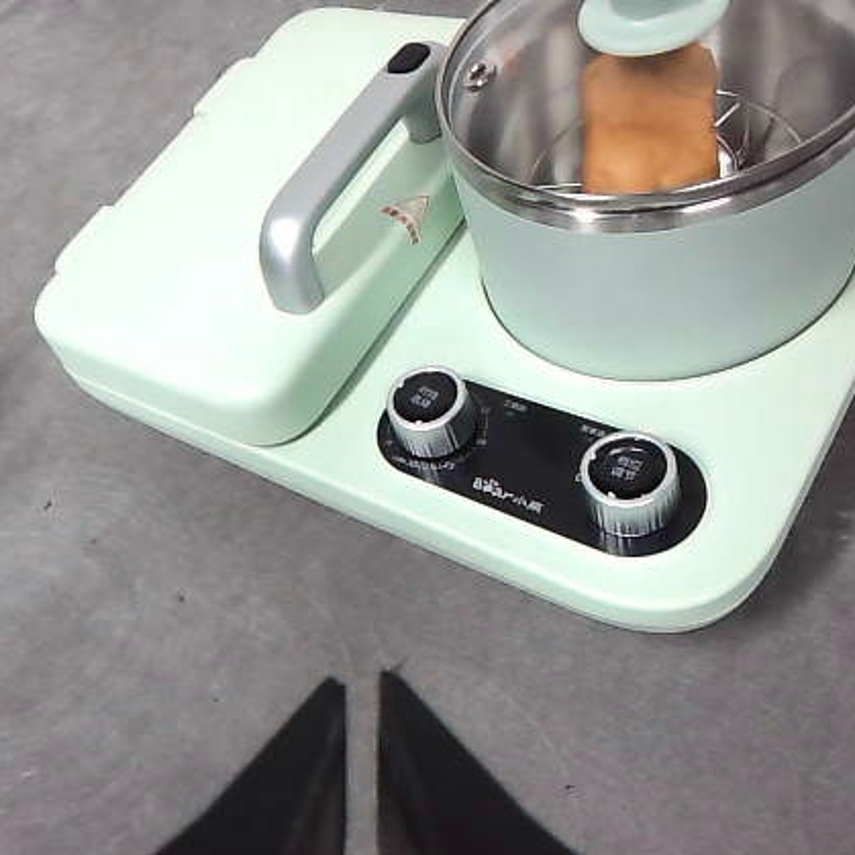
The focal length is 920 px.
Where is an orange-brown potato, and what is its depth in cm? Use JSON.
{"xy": [651, 131], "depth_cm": 32.6}
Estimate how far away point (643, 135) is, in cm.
32.7
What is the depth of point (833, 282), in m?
0.352
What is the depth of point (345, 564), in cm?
43.1
